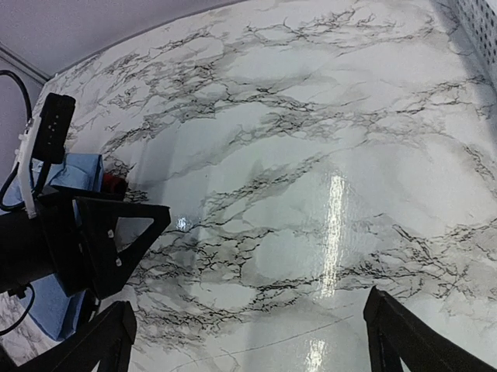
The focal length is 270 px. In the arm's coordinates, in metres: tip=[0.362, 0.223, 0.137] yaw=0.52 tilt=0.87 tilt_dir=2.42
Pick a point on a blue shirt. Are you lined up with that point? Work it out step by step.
Blue shirt: pixel (81, 166)
Going straight down, the gripper lands at: (299, 295)
Offset right in the picture ~ -0.228 m
Offset up in the picture ~ 0.134 m
Picture right, in the arm's axes = (cos(yaw), sin(yaw)) = (cos(0.52), sin(0.52)) = (0.868, 0.497)
Picture up, in the arm's axes = (-sin(yaw), cos(yaw)) = (-0.497, 0.868)
Move = offset right * picture right + offset up * picture up = -0.228 * (0.868, 0.497) + 0.134 * (-0.497, 0.868) = (-0.265, 0.003) m
New position = tip + move = (0.362, 0.223) + (-0.265, 0.003) = (0.097, 0.226) m
Length of the move = sqrt((-0.265)**2 + 0.003**2) = 0.265 m
Lined up (within 0.02 m)? 0.265 >= 0.02, so no
